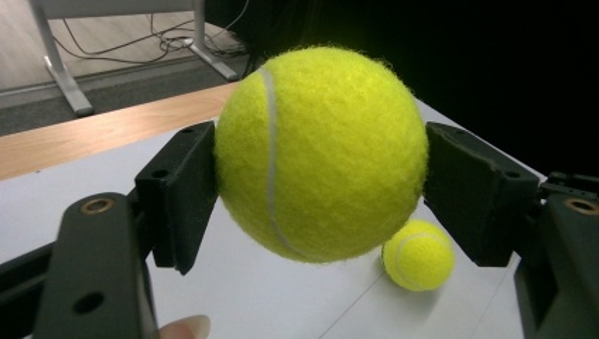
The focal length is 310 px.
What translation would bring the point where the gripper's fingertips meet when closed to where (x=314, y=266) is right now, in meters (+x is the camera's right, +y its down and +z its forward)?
(0.010, 0.100, 0.195)

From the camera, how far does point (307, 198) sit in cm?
8.3

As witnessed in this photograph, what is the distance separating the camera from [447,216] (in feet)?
0.315

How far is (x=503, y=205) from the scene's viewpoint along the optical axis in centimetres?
7.7

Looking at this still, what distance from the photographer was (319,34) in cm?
166.5

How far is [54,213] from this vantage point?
0.284 meters

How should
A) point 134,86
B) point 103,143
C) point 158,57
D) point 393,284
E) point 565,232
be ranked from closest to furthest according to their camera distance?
point 565,232 → point 393,284 → point 103,143 → point 134,86 → point 158,57

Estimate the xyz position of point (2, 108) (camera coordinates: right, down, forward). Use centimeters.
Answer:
(-134.9, -28.0, 138.3)

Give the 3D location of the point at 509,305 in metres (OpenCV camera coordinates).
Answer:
(0.221, 0.144, 0.321)

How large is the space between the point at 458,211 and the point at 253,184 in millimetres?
61

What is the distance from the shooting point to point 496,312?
311 mm

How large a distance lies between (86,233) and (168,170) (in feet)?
0.074

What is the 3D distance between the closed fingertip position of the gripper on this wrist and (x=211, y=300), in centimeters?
20.6

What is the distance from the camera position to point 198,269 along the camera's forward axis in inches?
10.86

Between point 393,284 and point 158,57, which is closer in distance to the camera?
point 393,284

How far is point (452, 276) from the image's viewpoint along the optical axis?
0.332 meters

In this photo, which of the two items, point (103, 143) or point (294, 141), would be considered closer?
point (294, 141)

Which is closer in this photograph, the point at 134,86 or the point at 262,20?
the point at 134,86

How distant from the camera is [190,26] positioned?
8.230 ft

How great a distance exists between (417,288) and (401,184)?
0.764ft

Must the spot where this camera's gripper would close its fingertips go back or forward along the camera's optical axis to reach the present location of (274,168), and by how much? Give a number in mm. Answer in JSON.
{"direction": "back", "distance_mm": 24}

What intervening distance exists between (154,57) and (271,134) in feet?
7.521

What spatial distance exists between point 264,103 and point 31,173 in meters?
0.385

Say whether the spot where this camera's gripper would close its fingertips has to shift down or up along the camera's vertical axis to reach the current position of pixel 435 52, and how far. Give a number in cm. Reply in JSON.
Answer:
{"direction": "up", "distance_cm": 39.7}

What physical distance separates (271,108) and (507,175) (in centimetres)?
6.3

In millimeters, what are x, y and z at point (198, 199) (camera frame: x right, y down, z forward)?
(-29, 9, 89)

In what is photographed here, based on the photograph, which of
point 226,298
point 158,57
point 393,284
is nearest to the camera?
point 226,298
